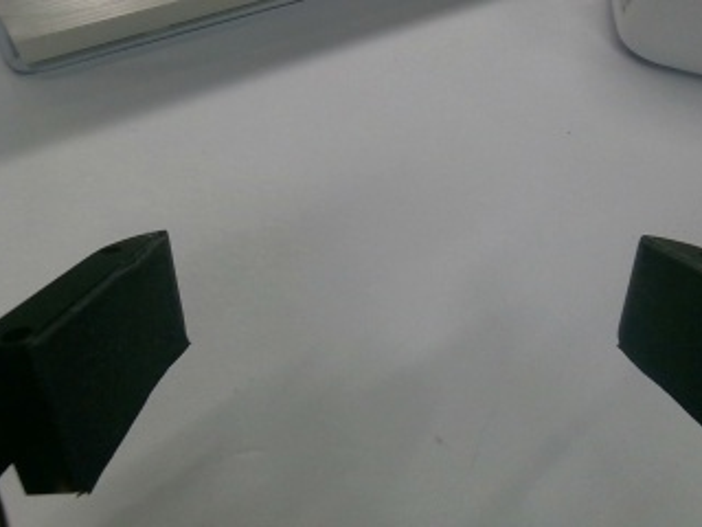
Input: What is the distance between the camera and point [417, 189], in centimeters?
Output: about 17.4 centimeters
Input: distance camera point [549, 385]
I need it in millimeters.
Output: about 134 millimeters
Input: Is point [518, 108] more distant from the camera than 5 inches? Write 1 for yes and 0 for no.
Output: 1
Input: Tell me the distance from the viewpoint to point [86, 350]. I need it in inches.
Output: about 2.7 inches
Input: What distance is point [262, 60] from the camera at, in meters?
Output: about 0.213 meters
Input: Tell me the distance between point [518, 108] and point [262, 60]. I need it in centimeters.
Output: about 11.5 centimeters
